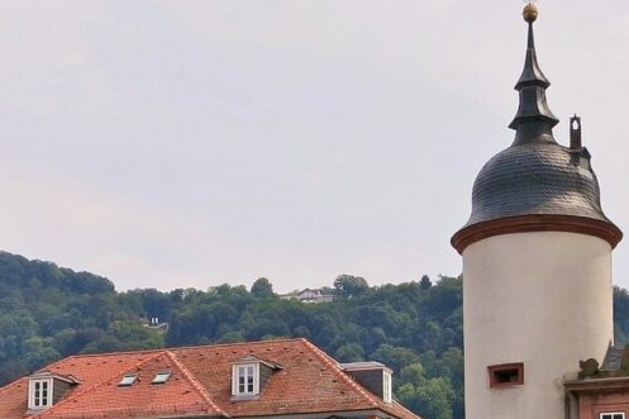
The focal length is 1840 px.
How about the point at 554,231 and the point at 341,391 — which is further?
the point at 341,391

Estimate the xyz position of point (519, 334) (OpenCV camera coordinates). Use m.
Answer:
(6.80, 4.15, 60.90)

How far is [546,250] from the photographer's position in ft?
201

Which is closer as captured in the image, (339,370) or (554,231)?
(554,231)

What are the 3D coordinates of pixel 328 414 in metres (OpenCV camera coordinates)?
(0.56, 8.18, 73.37)

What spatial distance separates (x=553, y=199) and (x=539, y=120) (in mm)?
3460

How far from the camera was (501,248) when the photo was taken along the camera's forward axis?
2433 inches

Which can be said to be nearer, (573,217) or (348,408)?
(573,217)

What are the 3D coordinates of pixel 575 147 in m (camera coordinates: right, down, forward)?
(8.94, -2.13, 63.02)

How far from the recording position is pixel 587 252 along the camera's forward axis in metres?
61.7

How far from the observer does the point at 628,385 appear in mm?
58597

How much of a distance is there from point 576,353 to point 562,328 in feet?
3.11

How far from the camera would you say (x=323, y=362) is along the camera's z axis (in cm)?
7720

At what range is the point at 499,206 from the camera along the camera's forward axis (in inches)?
2443

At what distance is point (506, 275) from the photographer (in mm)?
61572

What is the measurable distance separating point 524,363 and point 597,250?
189 inches

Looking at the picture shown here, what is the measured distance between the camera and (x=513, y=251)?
2423 inches

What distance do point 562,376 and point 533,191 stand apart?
6.29 m

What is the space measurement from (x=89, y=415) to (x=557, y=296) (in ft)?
76.3

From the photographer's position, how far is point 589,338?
60931 millimetres

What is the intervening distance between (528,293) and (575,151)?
5349mm
